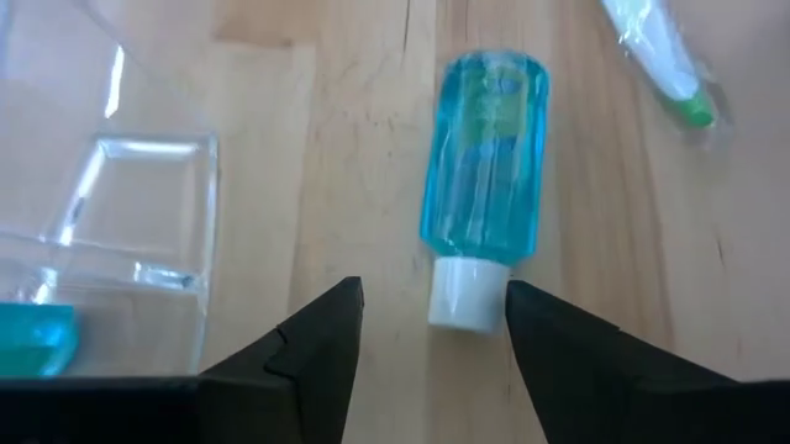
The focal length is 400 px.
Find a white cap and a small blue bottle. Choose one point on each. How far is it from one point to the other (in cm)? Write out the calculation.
White cap: at (470, 279), depth ~ 11.7 cm
Small blue bottle: at (478, 226), depth ~ 11.9 cm
Offset in the image plane ~ 1.6 cm
Depth offset = 11.9 - 11.7 = 0.2 cm
Straight-line distance = sqrt(offset in the image plane**2 + depth offset**2) = sqrt(1.6**2 + 0.2**2) = 1.6 cm
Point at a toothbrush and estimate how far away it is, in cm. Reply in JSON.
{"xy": [648, 32], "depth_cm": 14.0}
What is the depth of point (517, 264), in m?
0.132
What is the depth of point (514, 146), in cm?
12.1
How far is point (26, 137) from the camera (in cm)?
15.0
